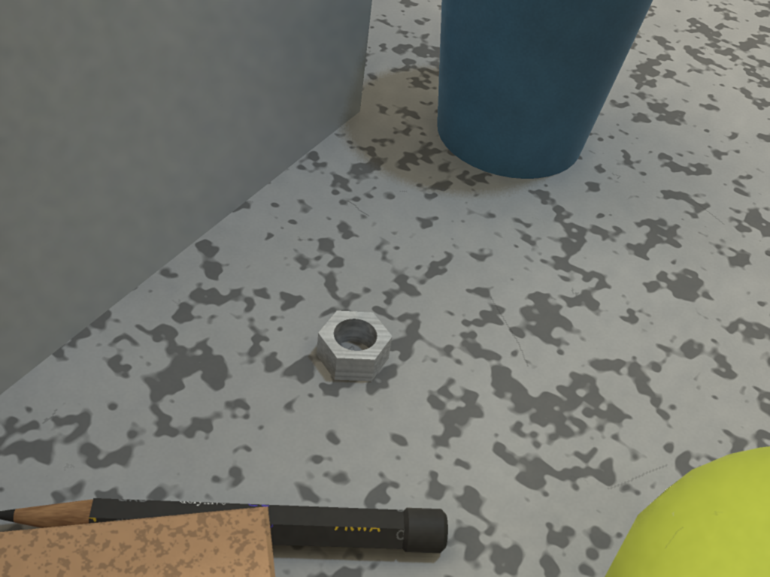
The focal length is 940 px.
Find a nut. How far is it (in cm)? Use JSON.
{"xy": [354, 332], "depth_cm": 24.1}
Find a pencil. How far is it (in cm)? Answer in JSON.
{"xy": [283, 521], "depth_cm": 19.4}
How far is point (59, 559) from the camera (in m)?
0.13
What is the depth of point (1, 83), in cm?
17.8
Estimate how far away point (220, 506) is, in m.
0.20
